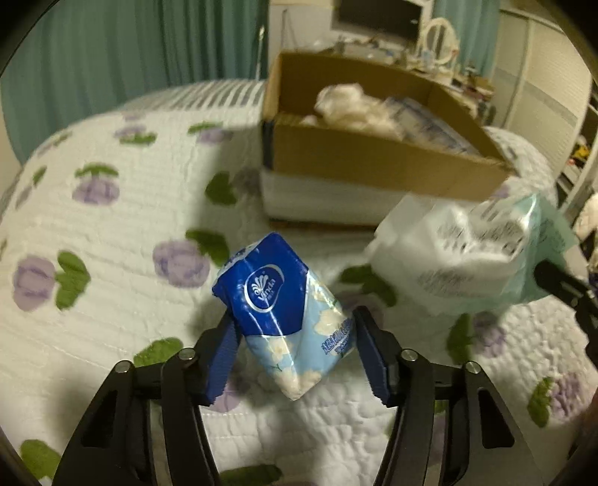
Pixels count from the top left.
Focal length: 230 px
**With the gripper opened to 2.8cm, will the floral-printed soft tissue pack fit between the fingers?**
no

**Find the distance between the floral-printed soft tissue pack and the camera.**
approximately 10.1cm

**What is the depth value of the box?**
approximately 14.5cm

